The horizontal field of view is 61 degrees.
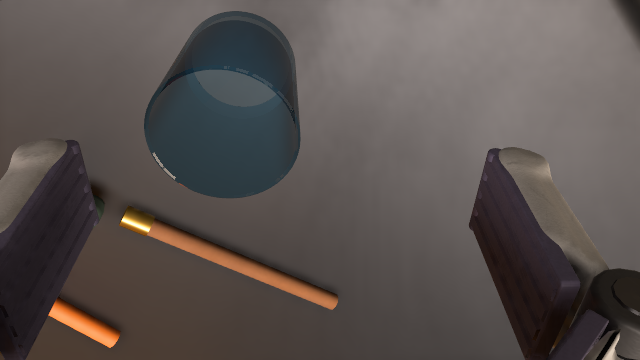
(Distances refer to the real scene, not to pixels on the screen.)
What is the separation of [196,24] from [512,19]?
5.45 inches

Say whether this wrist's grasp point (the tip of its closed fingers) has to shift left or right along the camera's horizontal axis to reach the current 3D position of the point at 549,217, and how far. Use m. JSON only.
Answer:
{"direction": "right", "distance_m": 0.054}

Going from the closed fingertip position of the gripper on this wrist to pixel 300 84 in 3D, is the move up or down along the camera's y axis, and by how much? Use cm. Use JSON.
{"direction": "up", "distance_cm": 4.6}

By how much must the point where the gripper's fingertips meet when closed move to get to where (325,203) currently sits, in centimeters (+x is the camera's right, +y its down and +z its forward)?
(1.1, 1.2, 16.2)

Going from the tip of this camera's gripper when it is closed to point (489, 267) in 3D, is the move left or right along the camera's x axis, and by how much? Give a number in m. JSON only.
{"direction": "right", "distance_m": 0.048}

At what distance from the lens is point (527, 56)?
0.249 m

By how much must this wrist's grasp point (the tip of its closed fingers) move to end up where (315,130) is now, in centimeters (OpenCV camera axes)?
(0.6, -2.5, 13.4)

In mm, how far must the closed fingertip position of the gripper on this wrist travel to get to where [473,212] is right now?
48

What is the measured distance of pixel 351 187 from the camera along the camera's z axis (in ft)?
0.957

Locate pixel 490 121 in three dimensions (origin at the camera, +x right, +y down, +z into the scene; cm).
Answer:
(8.4, -2.9, 26.9)

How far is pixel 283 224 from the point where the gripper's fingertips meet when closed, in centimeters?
17.2

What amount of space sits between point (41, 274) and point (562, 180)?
0.260 meters

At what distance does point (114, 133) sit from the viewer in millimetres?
269

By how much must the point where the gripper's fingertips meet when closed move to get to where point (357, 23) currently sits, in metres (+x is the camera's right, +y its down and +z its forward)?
(0.025, -0.069, 0.103)

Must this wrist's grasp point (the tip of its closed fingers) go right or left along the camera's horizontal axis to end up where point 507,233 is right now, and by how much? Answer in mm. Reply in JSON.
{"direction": "right", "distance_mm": 49}

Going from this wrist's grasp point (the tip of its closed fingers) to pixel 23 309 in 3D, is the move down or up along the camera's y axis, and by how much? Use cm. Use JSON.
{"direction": "down", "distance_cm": 2.4}

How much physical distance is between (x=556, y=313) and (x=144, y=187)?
0.768ft

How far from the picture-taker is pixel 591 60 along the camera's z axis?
251mm

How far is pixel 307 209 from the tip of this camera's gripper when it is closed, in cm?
16.5

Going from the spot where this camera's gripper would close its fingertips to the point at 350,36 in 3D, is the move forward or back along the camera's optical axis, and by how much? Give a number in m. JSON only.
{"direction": "forward", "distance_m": 0.106}
